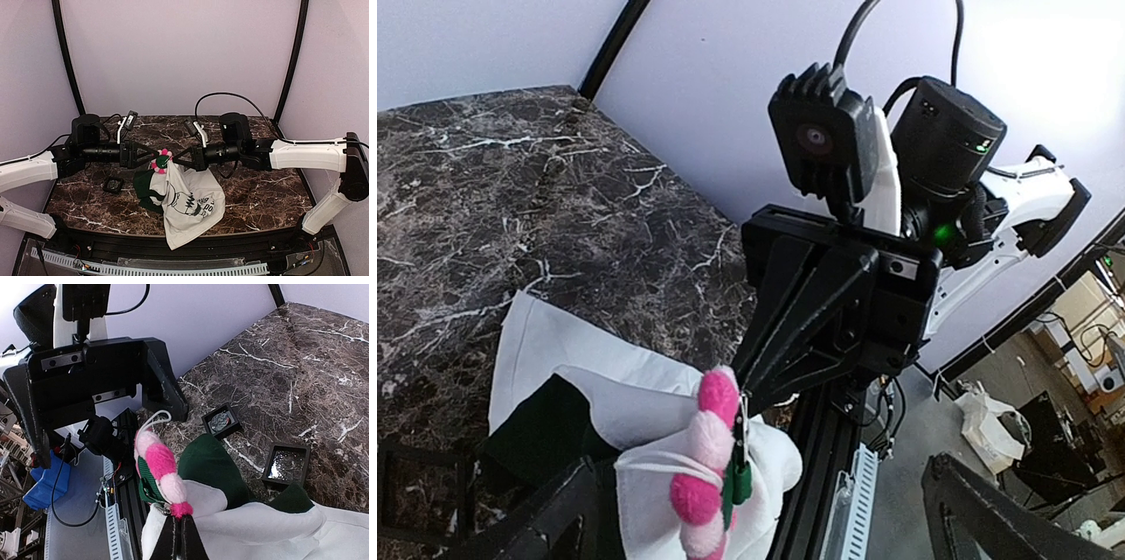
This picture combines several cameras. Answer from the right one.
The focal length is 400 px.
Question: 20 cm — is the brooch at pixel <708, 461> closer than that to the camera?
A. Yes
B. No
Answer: A

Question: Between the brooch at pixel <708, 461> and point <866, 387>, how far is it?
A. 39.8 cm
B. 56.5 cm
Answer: B

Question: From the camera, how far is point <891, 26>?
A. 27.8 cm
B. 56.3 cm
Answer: B

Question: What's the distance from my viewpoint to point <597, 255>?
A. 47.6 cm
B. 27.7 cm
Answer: A

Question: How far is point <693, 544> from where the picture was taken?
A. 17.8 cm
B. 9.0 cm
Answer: B

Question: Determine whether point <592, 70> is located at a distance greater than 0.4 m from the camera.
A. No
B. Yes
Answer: B

